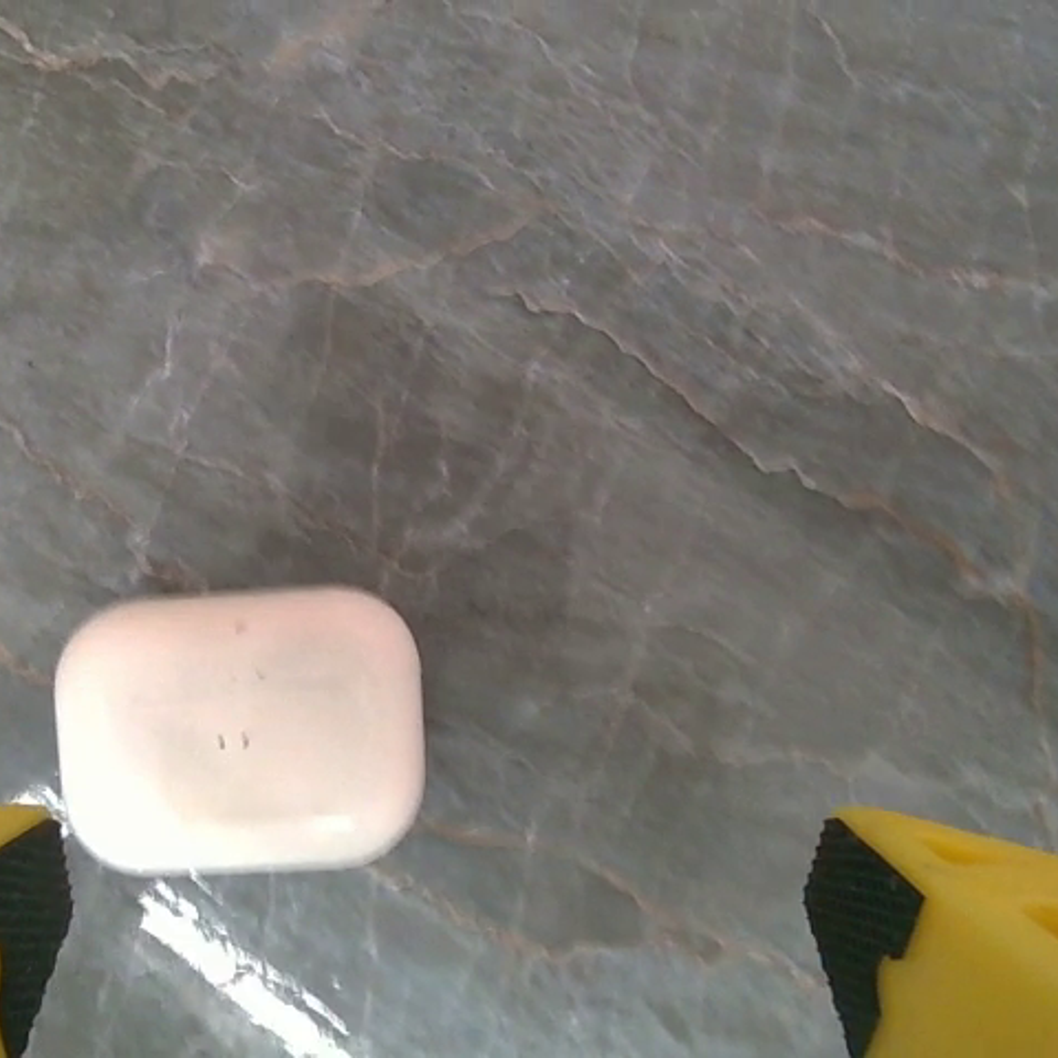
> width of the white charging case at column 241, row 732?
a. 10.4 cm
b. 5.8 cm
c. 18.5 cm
b
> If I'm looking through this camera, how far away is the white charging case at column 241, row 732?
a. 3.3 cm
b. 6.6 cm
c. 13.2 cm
c
